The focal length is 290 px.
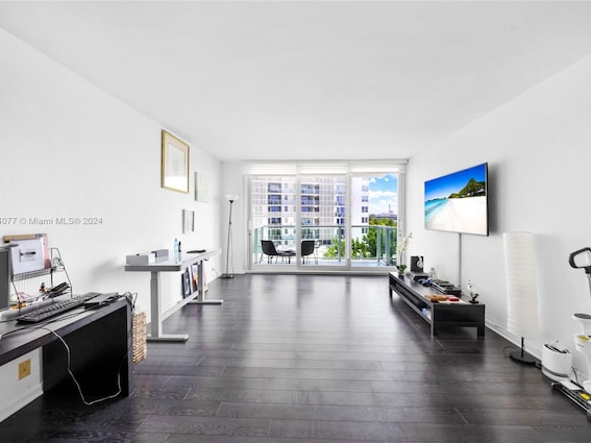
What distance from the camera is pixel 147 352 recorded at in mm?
2759

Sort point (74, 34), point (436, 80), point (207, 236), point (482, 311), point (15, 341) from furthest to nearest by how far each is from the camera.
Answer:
point (207, 236), point (482, 311), point (436, 80), point (74, 34), point (15, 341)

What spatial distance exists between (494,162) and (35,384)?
448cm

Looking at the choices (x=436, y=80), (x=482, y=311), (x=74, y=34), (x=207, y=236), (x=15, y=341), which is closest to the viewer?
(x=15, y=341)

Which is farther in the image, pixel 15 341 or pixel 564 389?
pixel 564 389

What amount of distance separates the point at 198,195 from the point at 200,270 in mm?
1405

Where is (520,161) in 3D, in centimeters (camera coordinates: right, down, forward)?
(216, -58, 278)

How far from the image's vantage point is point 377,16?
169 centimetres

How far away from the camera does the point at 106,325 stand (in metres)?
2.16

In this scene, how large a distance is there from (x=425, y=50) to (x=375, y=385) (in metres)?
2.43

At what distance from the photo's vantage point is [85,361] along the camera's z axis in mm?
2151

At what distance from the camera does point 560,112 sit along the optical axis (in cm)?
234

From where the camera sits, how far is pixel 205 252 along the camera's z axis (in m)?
3.93

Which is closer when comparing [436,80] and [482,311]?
[436,80]

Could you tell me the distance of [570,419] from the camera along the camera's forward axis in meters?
1.80

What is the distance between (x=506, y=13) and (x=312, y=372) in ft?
8.92

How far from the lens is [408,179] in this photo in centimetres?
602

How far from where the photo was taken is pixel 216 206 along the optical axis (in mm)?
6111

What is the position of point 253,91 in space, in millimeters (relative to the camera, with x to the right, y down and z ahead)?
(-382, -1201, 2729)

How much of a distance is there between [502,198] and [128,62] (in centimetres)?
363

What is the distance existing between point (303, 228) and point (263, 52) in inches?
183

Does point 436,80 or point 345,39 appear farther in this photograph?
point 436,80

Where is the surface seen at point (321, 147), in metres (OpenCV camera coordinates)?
(0.45, -1.26, 5.00)
